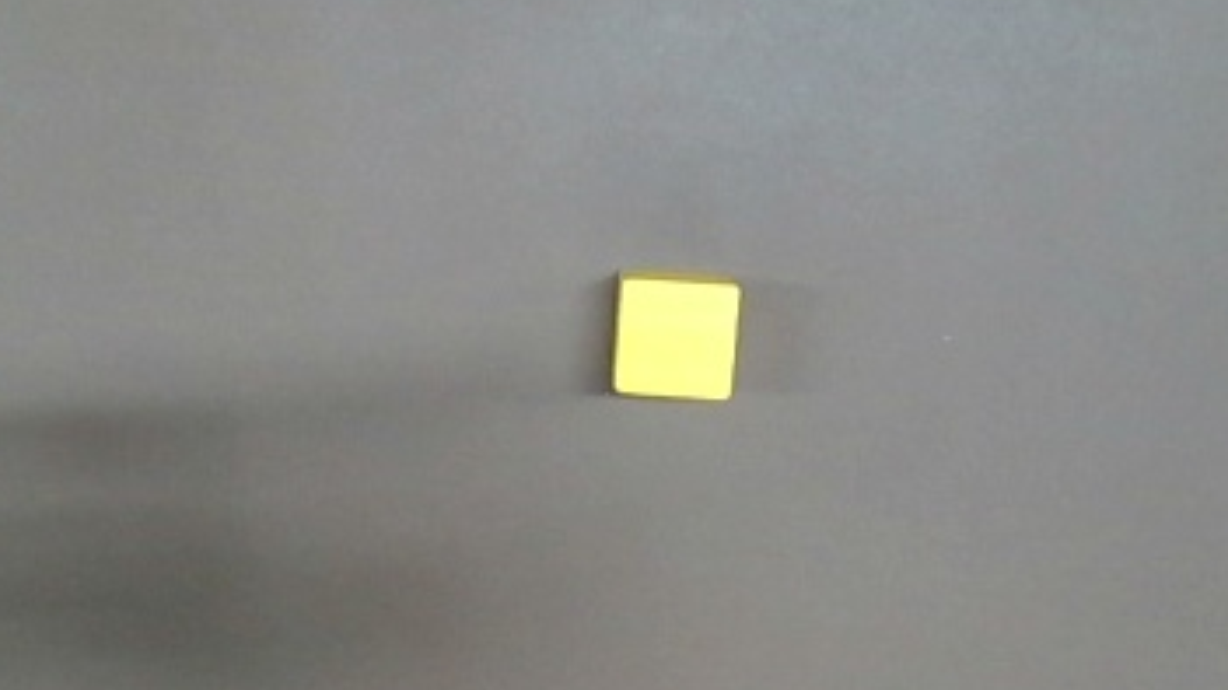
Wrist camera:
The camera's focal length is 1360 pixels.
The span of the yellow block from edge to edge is 5.0 centimetres.
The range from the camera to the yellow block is 57.2 centimetres.
